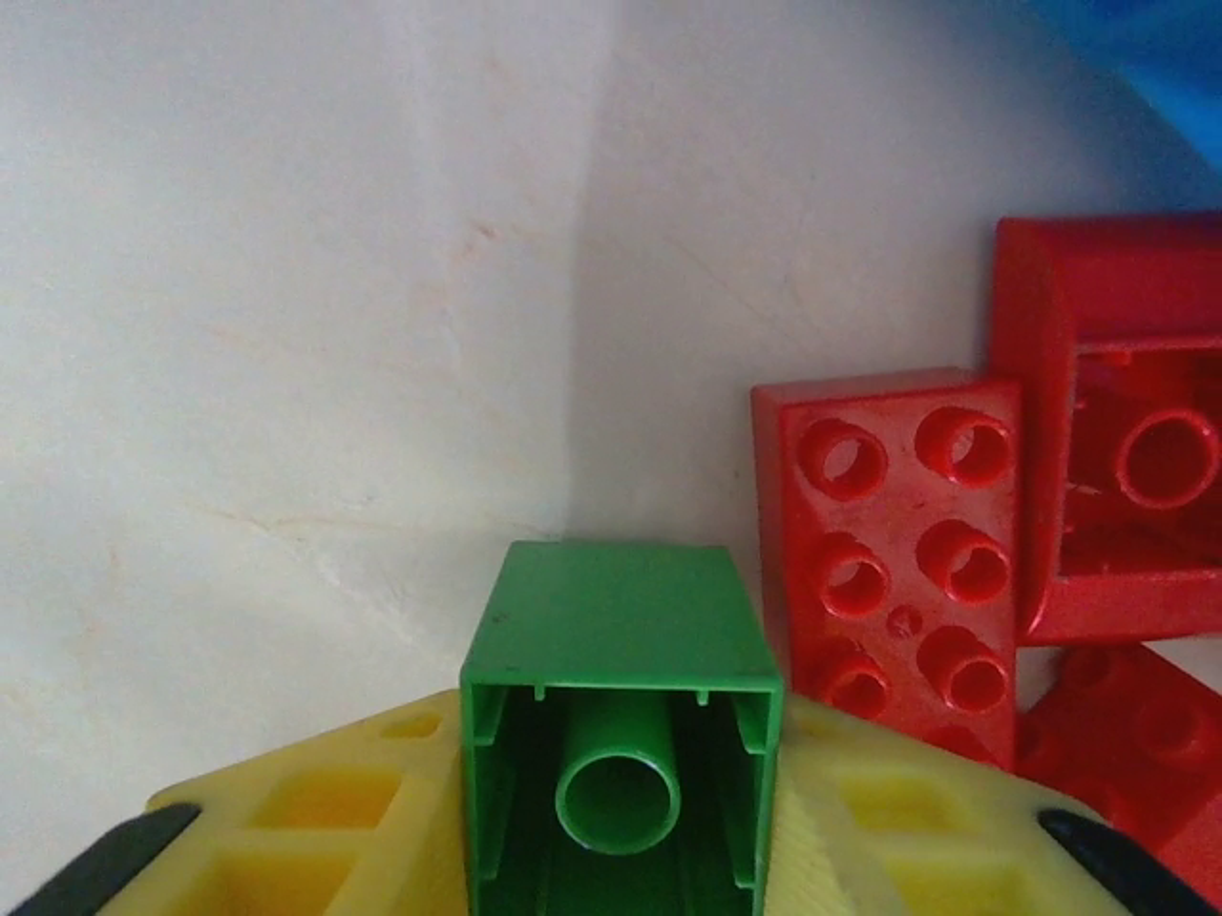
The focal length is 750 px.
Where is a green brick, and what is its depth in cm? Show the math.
Location: (621, 678)
Endpoints: (464, 728), (779, 728)
Size in the image = 779 - 464 = 315 px
Physical size ~ 3.1 cm
Depth = focal length * physical size / size in the image = 750 * 3.1 / 315 = 7.4 cm
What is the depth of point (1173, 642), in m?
0.124
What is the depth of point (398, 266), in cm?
10.9
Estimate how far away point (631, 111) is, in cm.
10.5
